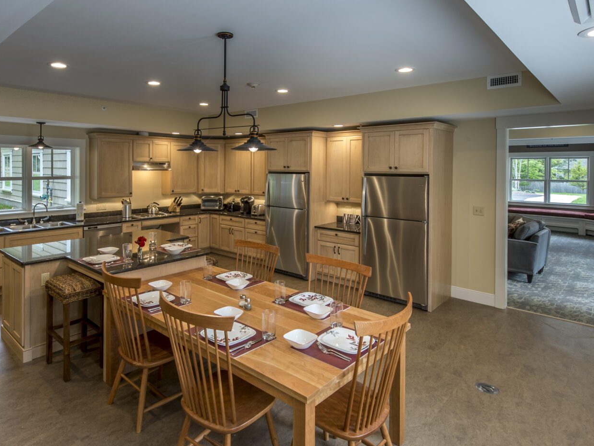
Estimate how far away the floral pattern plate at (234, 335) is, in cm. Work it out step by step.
Edges: (199, 332), (256, 333)
True size ≈ 31.6 cm
Size in pixels = √((256 − 199)² + (333 − 332)²) = 57 px
Focal length ≈ 410 px
Depth = focal length × true size ÷ size in pixels = 410 × 31.6 ÷ 57 = 227.3 cm
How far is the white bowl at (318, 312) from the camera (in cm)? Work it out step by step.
Edges: (303, 308), (331, 311)
True size ≈ 18.0 cm
Size in pixels = √((331 − 303)² + (311 − 308)²) = 28 px
Depth = focal length × true size ÷ size in pixels = 410 × 18.0 ÷ 28 = 263.6 cm
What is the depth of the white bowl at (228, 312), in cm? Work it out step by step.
Edges: (216, 309), (242, 314)
True size ≈ 17.0 cm
Size in pixels = √((242 − 216)² + (314 − 309)²) = 26 px
Depth = focal length × true size ÷ size in pixels = 410 × 17.0 ÷ 26 = 268.1 cm
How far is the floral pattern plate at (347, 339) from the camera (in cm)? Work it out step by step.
Edges: (321, 334), (366, 349)
True size ≈ 26.1 cm
Size in pixels = √((366 − 321)² + (349 − 334)²) = 47 px
Depth = focal length × true size ÷ size in pixels = 410 × 26.1 ÷ 47 = 227.7 cm
